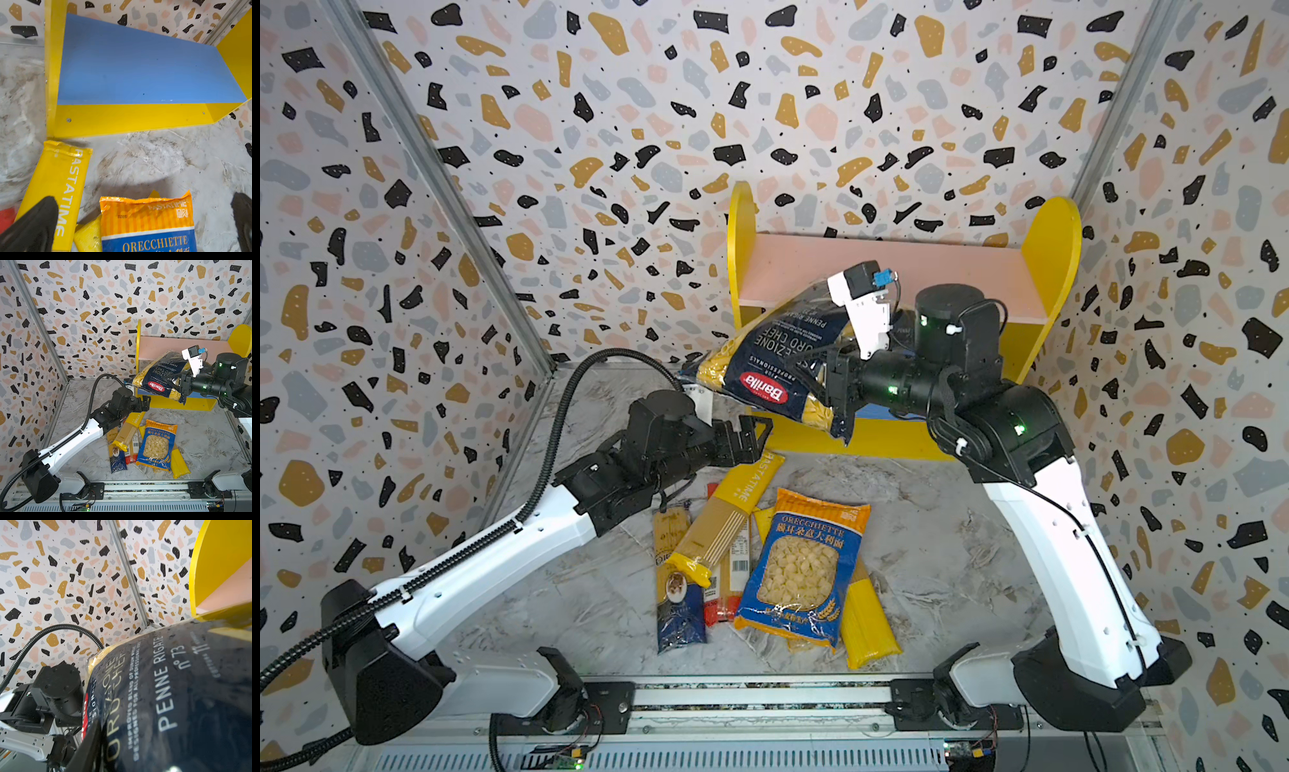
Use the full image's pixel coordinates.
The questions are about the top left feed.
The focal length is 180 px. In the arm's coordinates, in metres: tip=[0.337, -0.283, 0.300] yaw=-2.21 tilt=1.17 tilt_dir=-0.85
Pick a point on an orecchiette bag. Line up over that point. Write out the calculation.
Orecchiette bag: pixel (148, 226)
Going straight down, the gripper lands at: (74, 238)
Offset right in the picture ≈ 0.109 m
Offset up in the picture ≈ 0.015 m
Picture right, in the arm's axes = (cos(yaw), sin(yaw)) = (cos(-2.21), sin(-2.21)) = (-0.597, -0.803)
Picture up, in the arm's axes = (-sin(yaw), cos(yaw)) = (0.803, -0.597)
Move = offset right × picture right + offset up × picture up = 0.109 × (-0.597, -0.803) + 0.015 × (0.803, -0.597) = (-0.053, -0.096) m
New position = tip + move = (0.337, -0.283) + (-0.053, -0.096) = (0.284, -0.379) m
Distance to move = √((-0.053)² + (-0.096)²) = 0.110 m
Lined up before moving (within 0.02 m)? 0.110 ≥ 0.02, so no
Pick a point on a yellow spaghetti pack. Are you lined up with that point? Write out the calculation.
Yellow spaghetti pack: pixel (63, 179)
Going straight down, the gripper lands at: (74, 238)
Offset right in the picture ≈ -0.035 m
Offset up in the picture ≈ 0.076 m
Picture right, in the arm's axes = (cos(yaw), sin(yaw)) = (cos(-2.21), sin(-2.21)) = (-0.597, -0.803)
Picture up, in the arm's axes = (-sin(yaw), cos(yaw)) = (0.803, -0.597)
Move = offset right × picture right + offset up × picture up = -0.035 × (-0.597, -0.803) + 0.076 × (0.803, -0.597) = (0.082, -0.017) m
New position = tip + move = (0.337, -0.283) + (0.082, -0.017) = (0.419, -0.300) m
Distance to move = √(0.082² + (-0.017)²) = 0.084 m
Lined up (within 0.02 m)? 0.084 ≥ 0.02, so no
